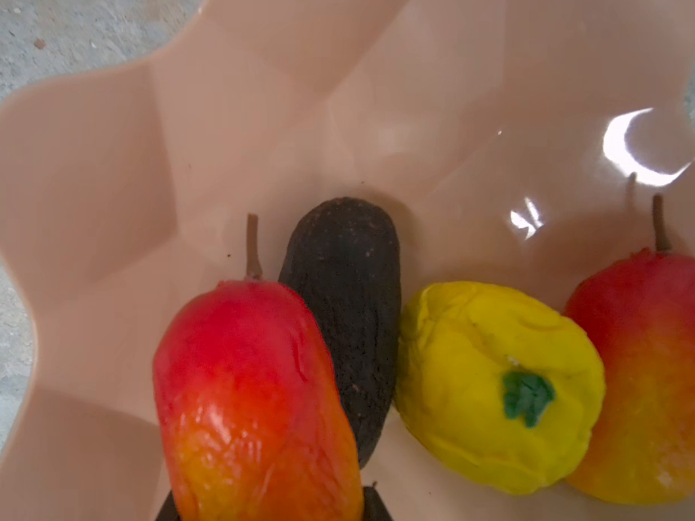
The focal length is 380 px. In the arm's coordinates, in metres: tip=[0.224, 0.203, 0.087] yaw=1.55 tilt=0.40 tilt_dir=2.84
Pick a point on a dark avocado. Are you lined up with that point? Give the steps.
Dark avocado: at (340, 265)
Going straight down, the gripper lands at: (295, 499)
Error right in the picture ≈ 0.019 m
Error up in the picture ≈ 0.053 m
Picture right, in the arm's axes = (cos(yaw), sin(yaw)) = (cos(1.55), sin(1.55)) = (0.021, 1.000)
Picture up, in the arm's axes = (-sin(yaw), cos(yaw)) = (-1.000, 0.021)
Move = error right · picture right + error up · picture up = 0.019 · (0.021, 1.000) + 0.053 · (-1.000, 0.021) = (-0.053, 0.020) m
Target = tip + move = (0.224, 0.203) + (-0.053, 0.020) = (0.171, 0.223) m
Length of the move = √((-0.053)² + 0.020²) = 0.057 m
Lined up (within 0.02 m)? 0.057 ≥ 0.02, so no
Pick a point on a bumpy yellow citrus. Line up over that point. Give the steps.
Bumpy yellow citrus: at (499, 387)
Going straight down, the gripper lands at: (295, 499)
Error right in the picture ≈ 0.061 m
Error up in the picture ≈ 0.021 m
Picture right, in the arm's axes = (cos(yaw), sin(yaw)) = (cos(1.55), sin(1.55)) = (0.021, 1.000)
Picture up, in the arm's axes = (-sin(yaw), cos(yaw)) = (-1.000, 0.021)
Move = error right · picture right + error up · picture up = 0.061 · (0.021, 1.000) + 0.021 · (-1.000, 0.021) = (-0.020, 0.061) m
Target = tip + move = (0.224, 0.203) + (-0.020, 0.061) = (0.204, 0.264) m
Length of the move = √((-0.020)² + 0.061²) = 0.064 m
Lined up before the move (within 0.02 m)? 0.064 ≥ 0.02, so no
